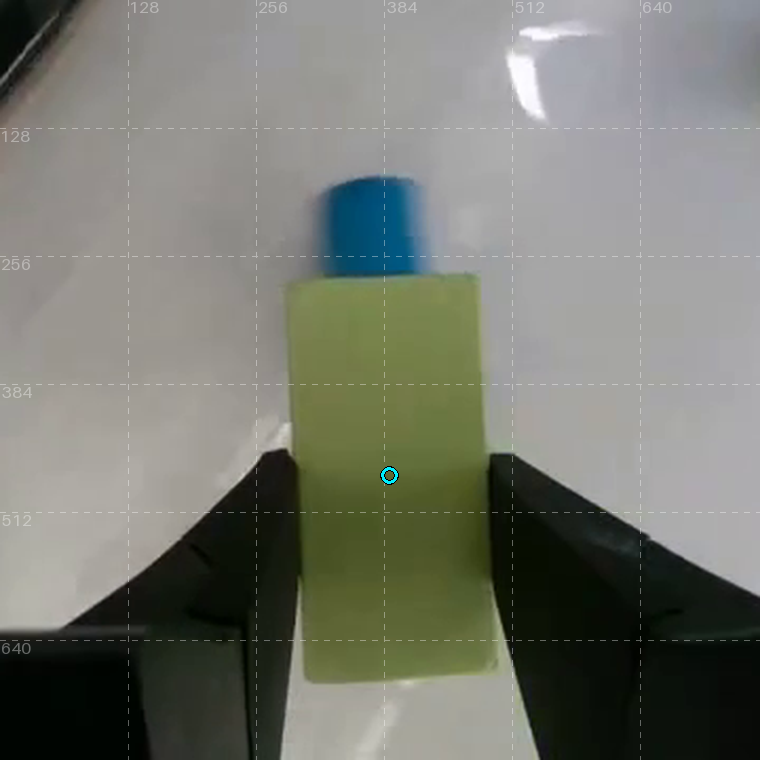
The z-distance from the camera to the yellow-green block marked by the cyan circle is 0.100 meters.
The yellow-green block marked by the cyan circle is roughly 0.027 meters across.
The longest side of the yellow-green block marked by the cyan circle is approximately 0.059 meters.
